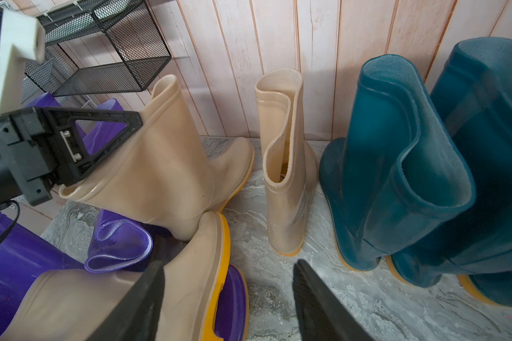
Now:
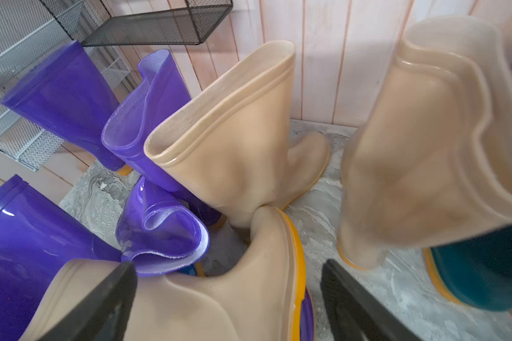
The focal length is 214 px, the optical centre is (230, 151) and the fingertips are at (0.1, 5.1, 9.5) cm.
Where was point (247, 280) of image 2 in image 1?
[176, 271]
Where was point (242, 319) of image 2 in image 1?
[168, 298]
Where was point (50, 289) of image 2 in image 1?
[26, 296]
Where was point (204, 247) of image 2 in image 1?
[148, 250]
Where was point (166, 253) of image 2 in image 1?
[118, 256]
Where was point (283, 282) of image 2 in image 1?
[207, 271]
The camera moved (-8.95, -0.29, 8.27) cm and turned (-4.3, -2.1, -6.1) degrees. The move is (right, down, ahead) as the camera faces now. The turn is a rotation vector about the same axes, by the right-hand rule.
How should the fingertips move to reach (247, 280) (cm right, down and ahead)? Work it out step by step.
In image 1: (176, 271)
Lens distortion: small
Corrected for the turn = (176, 271) rotated by (4.3, 2.1, 6.1) degrees = (175, 244)
Parallax in x = 175 - 247 = -72 px
Pixels from centre = 175 - 230 = -55 px
Depth = (focal length · move right - pixels from centre · move ahead) / parallax = (214 · (-8.95) - (-55) · 8.27) / (-72) = (-1915.3 - (-454.85)) / (-72) = -1460.45 / (-72) = 20.3 cm
Right of the camera ≈ 1.7 cm
Down from the camera ≈ 11.5 cm
Offset = (right, down, depth) - fingertips = (1.7, 11.5, 20.3) - (0.1, 5.1, 9.5) = (1.6, 6.4, 10.8) cm
Between the fingers? no
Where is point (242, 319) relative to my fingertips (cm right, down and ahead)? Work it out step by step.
In image 1: (168, 298)
Lens distortion: small
Corrected for the turn = (168, 298) rotated by (4.3, 2.1, 6.1) degrees = (165, 268)
Parallax in x = 165 - 242 = -77 px
Pixels from centre = 165 - 230 = -65 px
Depth = (focal length · move right - pixels from centre · move ahead) / parallax = (214 · (-8.95) - (-65) · 8.27) / (-77) = (-1915.3 - (-537.55)) / (-77) = -1377.75 / (-77) = 17.9 cm
Right of the camera ≈ 1.1 cm
Down from the camera ≈ 13.2 cm
Offset = (right, down, depth) - fingertips = (1.1, 13.2, 17.9) - (0.1, 5.1, 9.5) = (1.0, 8.1, 8.4) cm
Between the fingers? no
